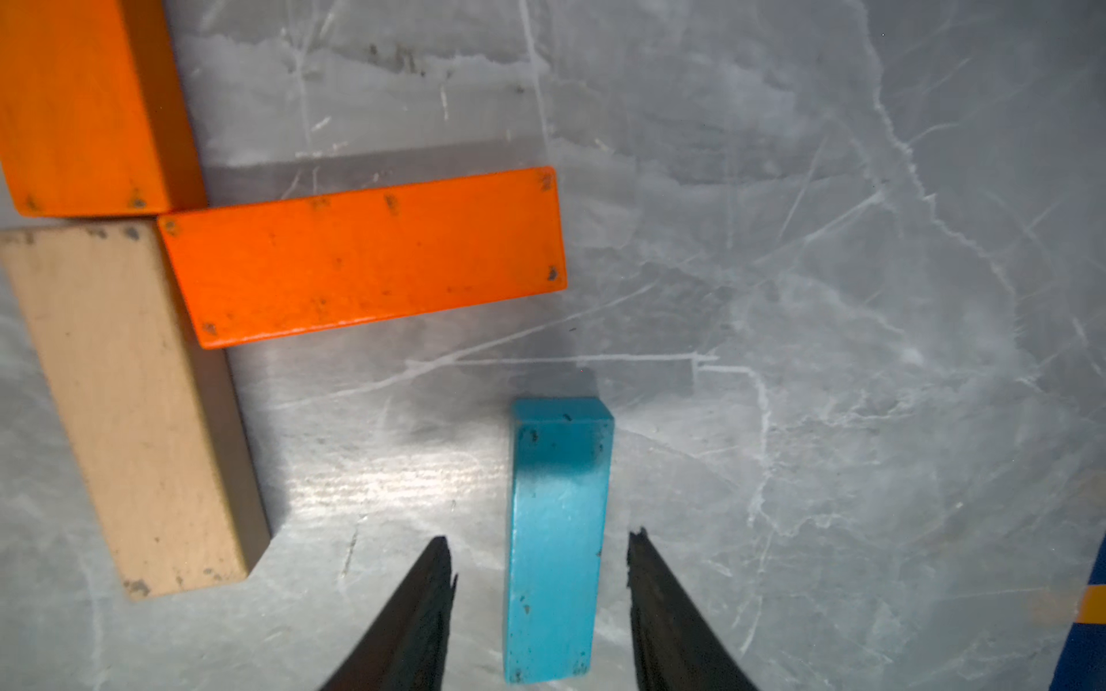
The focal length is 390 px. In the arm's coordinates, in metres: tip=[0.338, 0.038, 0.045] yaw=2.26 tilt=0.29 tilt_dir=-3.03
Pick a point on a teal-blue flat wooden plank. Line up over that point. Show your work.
Teal-blue flat wooden plank: pixel (560, 466)
Going straight down, the gripper lands at: (534, 509)
Offset right in the picture ≈ 0.007 m
Offset up in the picture ≈ 0.012 m
Picture right, in the arm's axes = (cos(yaw), sin(yaw)) = (cos(2.26), sin(2.26)) = (-0.636, 0.772)
Picture up, in the arm's axes = (-sin(yaw), cos(yaw)) = (-0.772, -0.636)
Move = offset right × picture right + offset up × picture up = 0.007 × (-0.636, 0.772) + 0.012 × (-0.772, -0.636) = (-0.014, -0.002) m
New position = tip + move = (0.338, 0.038) + (-0.014, -0.002) = (0.324, 0.036) m
Length of the move = √((-0.014)² + (-0.002)²) = 0.014 m
Lined up already (within 0.02 m)? 0.014 < 0.02, so yes
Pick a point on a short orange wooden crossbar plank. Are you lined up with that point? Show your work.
Short orange wooden crossbar plank: pixel (364, 257)
Going straight down, the gripper lands at: (534, 509)
Offset right in the picture ≈ -0.041 m
Offset up in the picture ≈ 0.068 m
Picture right, in the arm's axes = (cos(yaw), sin(yaw)) = (cos(2.26), sin(2.26)) = (-0.636, 0.772)
Picture up, in the arm's axes = (-sin(yaw), cos(yaw)) = (-0.772, -0.636)
Move = offset right × picture right + offset up × picture up = -0.041 × (-0.636, 0.772) + 0.068 × (-0.772, -0.636) = (-0.026, -0.075) m
New position = tip + move = (0.338, 0.038) + (-0.026, -0.075) = (0.312, -0.037) m
Length of the move = √((-0.026)² + (-0.075)²) = 0.079 m
Lined up (within 0.02 m)? 0.079 ≥ 0.02, so no
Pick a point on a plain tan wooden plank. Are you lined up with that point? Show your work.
Plain tan wooden plank: pixel (132, 406)
Going straight down, the gripper lands at: (534, 509)
Offset right in the picture ≈ -0.097 m
Offset up in the picture ≈ 0.035 m
Picture right, in the arm's axes = (cos(yaw), sin(yaw)) = (cos(2.26), sin(2.26)) = (-0.636, 0.772)
Picture up, in the arm's axes = (-sin(yaw), cos(yaw)) = (-0.772, -0.636)
Move = offset right × picture right + offset up × picture up = -0.097 × (-0.636, 0.772) + 0.035 × (-0.772, -0.636) = (0.035, -0.097) m
New position = tip + move = (0.338, 0.038) + (0.035, -0.097) = (0.373, -0.059) m
Length of the move = √(0.035² + (-0.097)²) = 0.103 m
Lined up (within 0.02 m)? 0.103 ≥ 0.02, so no
